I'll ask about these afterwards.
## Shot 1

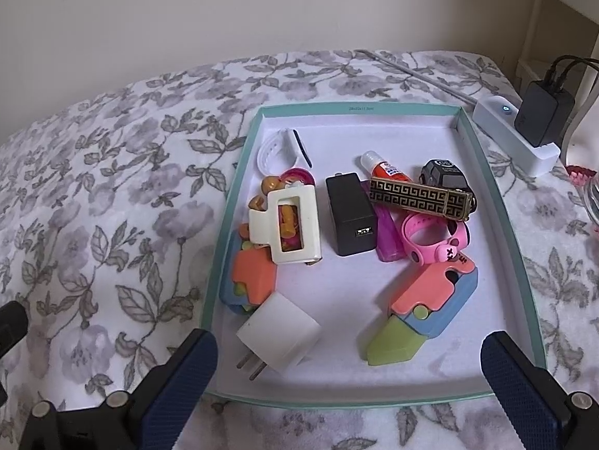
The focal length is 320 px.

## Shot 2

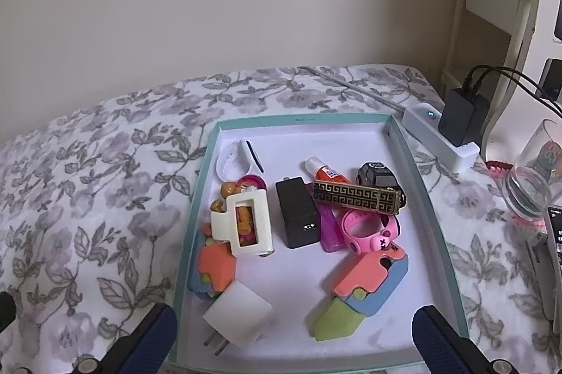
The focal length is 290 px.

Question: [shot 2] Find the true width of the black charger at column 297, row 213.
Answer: Around 29 mm

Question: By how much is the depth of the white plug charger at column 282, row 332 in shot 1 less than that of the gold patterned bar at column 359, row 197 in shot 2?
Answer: 47 mm

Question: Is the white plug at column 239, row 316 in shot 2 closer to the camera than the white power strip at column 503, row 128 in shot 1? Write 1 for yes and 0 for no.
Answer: 1

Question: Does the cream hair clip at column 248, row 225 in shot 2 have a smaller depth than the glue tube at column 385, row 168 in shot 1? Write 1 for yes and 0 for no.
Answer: 1

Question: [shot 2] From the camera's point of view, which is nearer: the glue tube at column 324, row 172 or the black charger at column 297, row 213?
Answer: The black charger

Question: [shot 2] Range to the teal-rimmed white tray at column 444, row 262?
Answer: Around 219 mm

